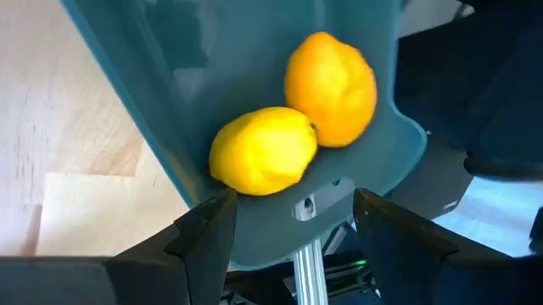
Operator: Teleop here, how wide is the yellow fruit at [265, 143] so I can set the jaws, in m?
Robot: 0.064
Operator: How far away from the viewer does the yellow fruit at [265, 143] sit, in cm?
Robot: 14.9
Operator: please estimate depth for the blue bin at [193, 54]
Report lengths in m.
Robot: 0.154
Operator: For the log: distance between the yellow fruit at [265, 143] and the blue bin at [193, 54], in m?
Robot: 0.065
